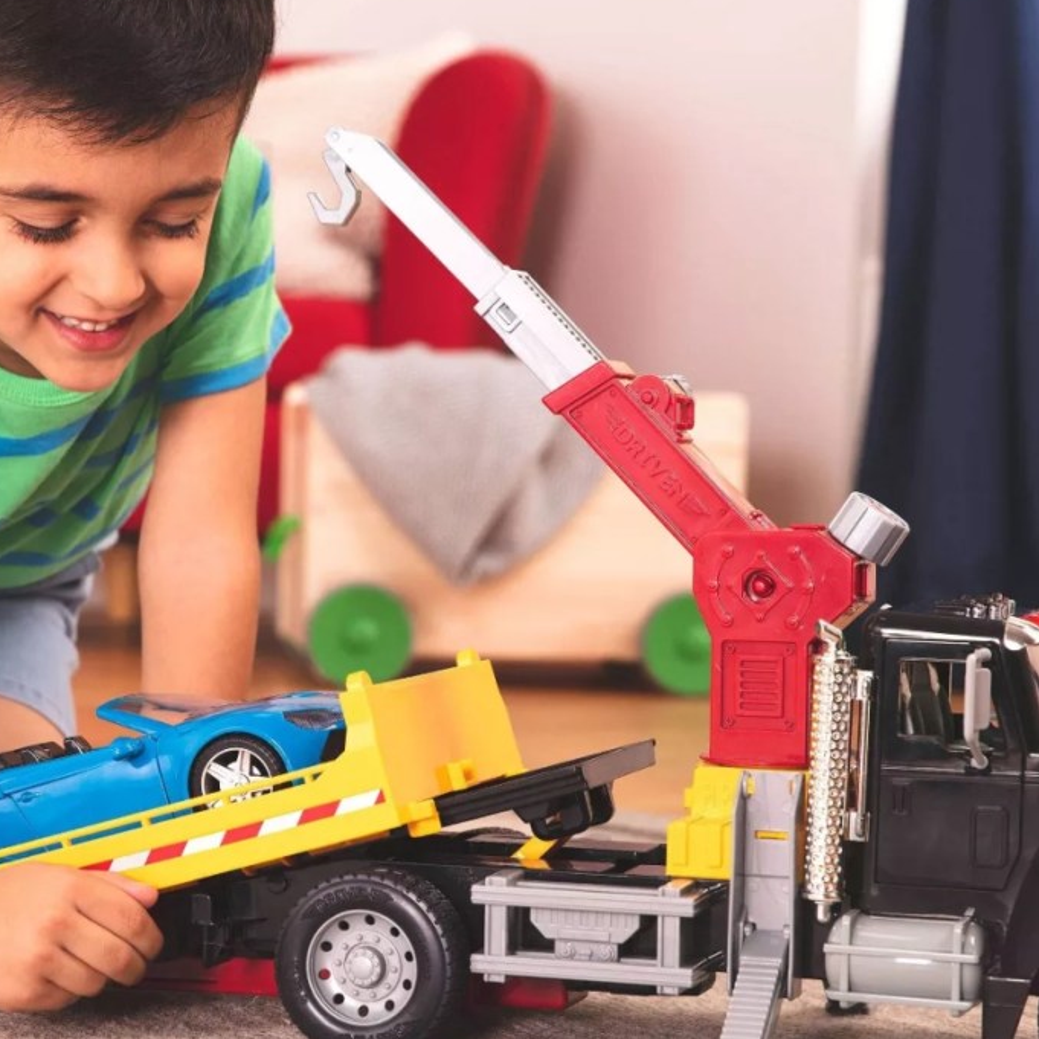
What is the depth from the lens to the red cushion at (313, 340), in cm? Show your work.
Edge pixels: (271, 394), (368, 304)
Actual span across the view ≈ 17.0 cm
Span in pixels = √((368 - 271)² + (394 - 304)²) = 132 px
Focal length ≈ 2030 px
Depth = focal length × actual span / span in pixels = 2030 × 17.0 / 132 = 261.4 cm
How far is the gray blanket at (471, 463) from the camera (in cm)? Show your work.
Edge pixels: (339, 350), (513, 568)
Actual span across the view ≈ 31.3 cm
Span in pixels = √((513 - 339)² + (568 - 350)²) = 279 px
Depth = focal length × actual span / span in pixels = 2030 × 31.3 / 279 = 227.7 cm
